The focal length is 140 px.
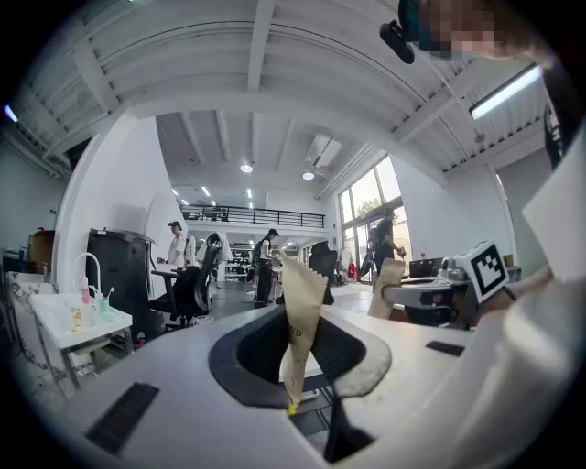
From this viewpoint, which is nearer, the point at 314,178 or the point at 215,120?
the point at 215,120

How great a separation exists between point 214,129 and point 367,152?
5.857 meters

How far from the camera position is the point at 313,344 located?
85 millimetres

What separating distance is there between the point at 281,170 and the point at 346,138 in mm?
3461

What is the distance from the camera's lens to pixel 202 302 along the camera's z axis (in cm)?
103.7

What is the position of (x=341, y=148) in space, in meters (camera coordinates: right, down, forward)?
(1.876, -3.525, 4.922)

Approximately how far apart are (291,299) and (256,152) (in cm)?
687.3

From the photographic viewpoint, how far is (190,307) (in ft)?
3.180

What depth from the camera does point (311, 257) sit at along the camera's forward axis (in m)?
1.860

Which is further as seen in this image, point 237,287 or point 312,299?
point 237,287

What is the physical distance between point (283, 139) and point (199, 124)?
3.466 metres

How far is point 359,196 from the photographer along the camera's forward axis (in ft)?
16.751

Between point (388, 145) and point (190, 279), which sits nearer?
point (190, 279)

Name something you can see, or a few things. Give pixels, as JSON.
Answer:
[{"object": "side table", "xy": [65, 330]}]

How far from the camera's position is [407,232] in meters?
3.065

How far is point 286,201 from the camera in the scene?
6.909 metres

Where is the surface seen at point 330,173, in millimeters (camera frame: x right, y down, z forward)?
(1655, -2838, 5909)

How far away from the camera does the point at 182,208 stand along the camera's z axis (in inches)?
228.68
